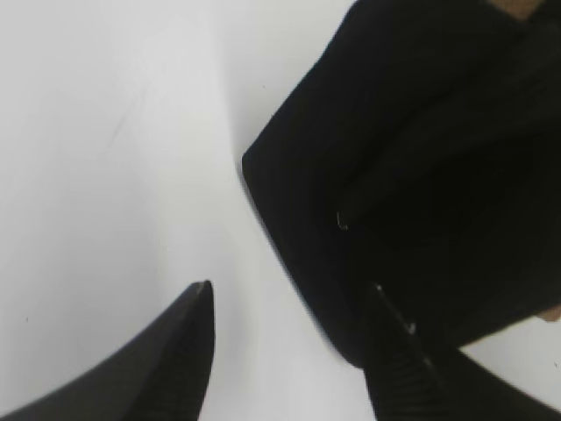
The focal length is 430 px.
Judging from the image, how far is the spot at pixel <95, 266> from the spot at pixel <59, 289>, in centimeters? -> 2.1
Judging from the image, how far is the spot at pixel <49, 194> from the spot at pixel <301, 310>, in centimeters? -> 15.8
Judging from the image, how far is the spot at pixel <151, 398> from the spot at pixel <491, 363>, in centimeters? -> 24.8
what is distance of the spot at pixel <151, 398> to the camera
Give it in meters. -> 0.068
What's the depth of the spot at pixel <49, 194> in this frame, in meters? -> 0.246
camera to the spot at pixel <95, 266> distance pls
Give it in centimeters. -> 23.7
